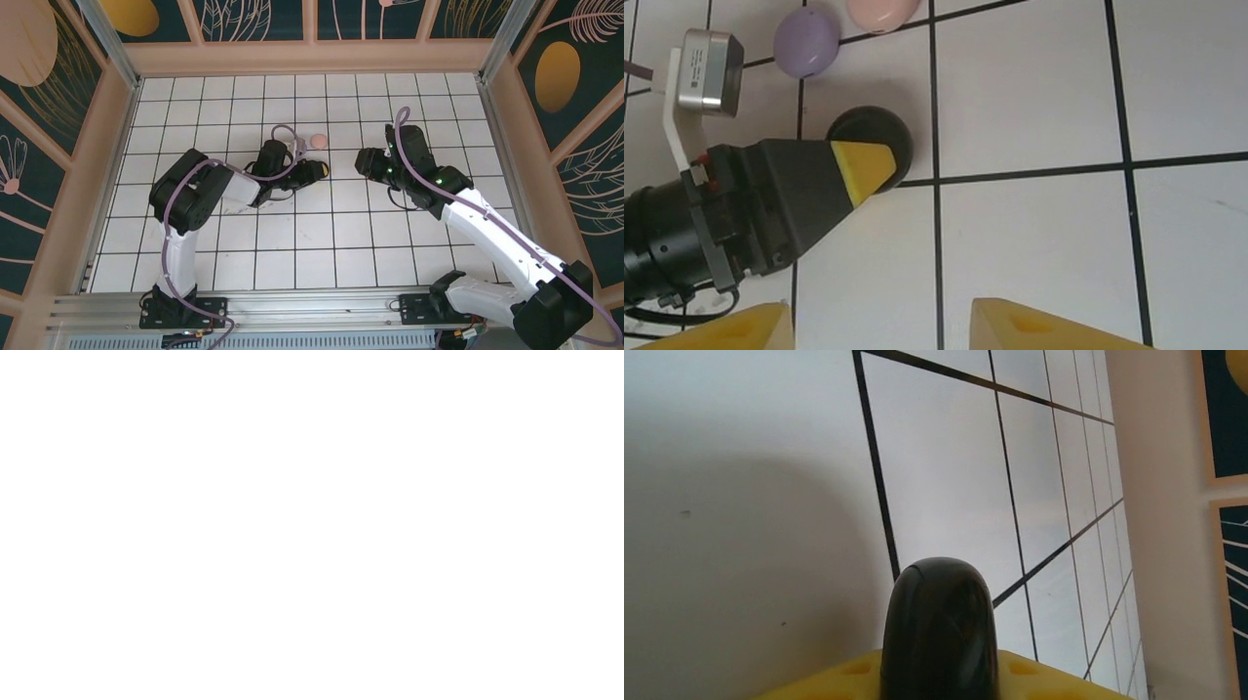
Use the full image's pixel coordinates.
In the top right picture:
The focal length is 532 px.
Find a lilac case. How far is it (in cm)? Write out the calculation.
Position in the image: (805, 41)
Edges: (806, 6), (806, 78)
Apparent span = 78 - 6 = 72 px
Real span ~ 4.9 cm
Depth = focal length * real span / apparent span = 532 * 4.9 / 72 = 36.2 cm
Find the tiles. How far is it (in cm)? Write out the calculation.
Position in the image: (1031, 74)
Edges: (938, 91), (1112, 73)
Apparent span = sqrt((1112 - 938)**2 + (91 - 73)**2) = 175 px
Real span ~ 9.4 cm
Depth = focal length * real span / apparent span = 532 * 9.4 / 175 = 28.6 cm
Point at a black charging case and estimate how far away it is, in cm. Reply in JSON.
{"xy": [880, 131], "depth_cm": 28.9}
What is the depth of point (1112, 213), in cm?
25.2
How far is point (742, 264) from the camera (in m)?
0.245
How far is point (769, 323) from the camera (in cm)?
8.0
